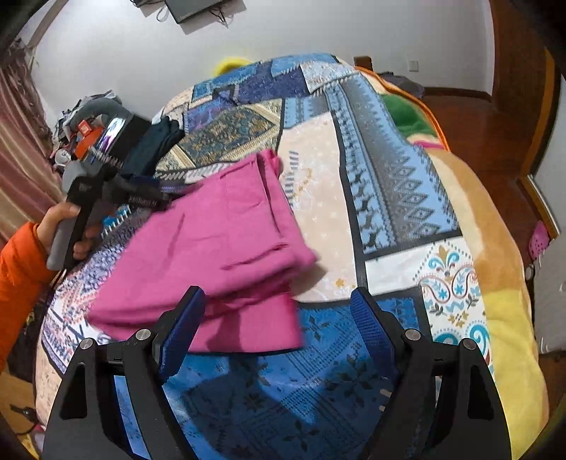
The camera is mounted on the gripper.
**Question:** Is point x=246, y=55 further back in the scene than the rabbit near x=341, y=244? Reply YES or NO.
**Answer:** can't see any rabbit

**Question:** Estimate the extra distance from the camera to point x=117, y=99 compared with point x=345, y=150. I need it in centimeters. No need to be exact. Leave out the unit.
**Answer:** 86

